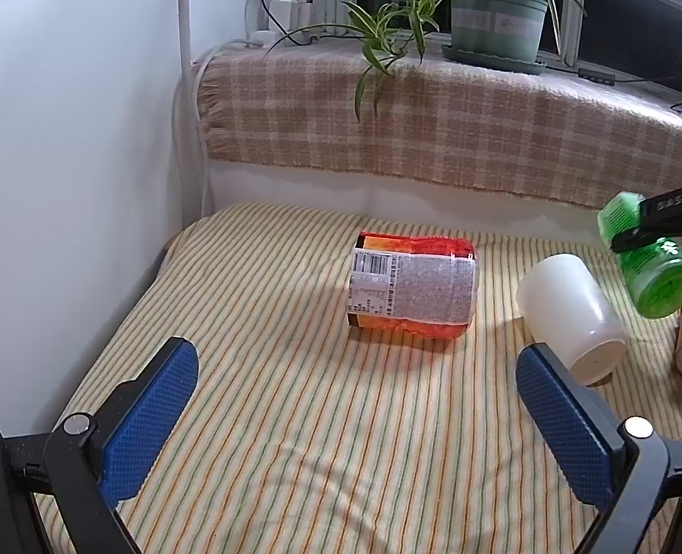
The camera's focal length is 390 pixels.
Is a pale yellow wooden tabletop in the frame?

no

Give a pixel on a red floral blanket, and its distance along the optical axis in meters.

not visible

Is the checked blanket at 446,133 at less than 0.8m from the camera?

yes

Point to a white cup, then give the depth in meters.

571,318, 0.257m

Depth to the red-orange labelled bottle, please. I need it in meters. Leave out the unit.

0.284

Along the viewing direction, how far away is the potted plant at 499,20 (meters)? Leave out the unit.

0.377

